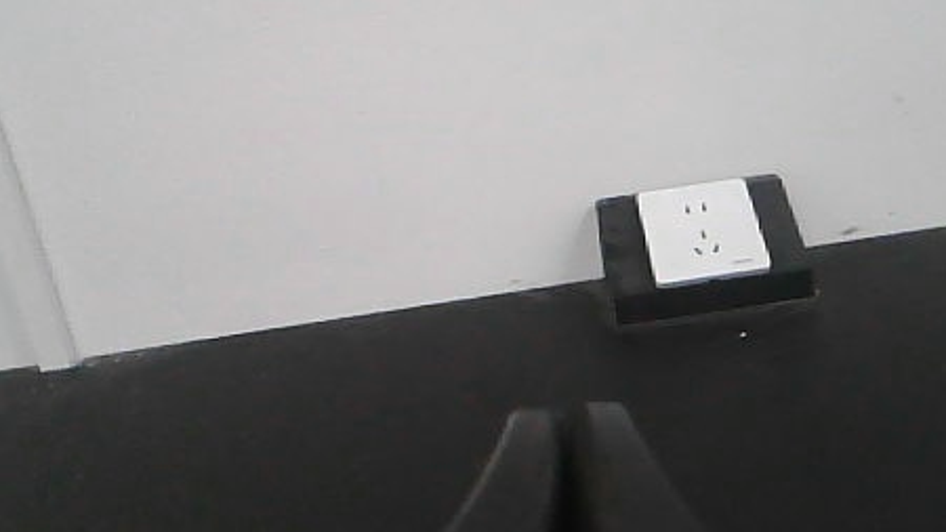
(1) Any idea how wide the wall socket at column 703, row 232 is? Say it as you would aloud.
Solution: eight centimetres
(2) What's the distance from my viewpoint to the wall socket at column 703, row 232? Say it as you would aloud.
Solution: seventy-seven centimetres
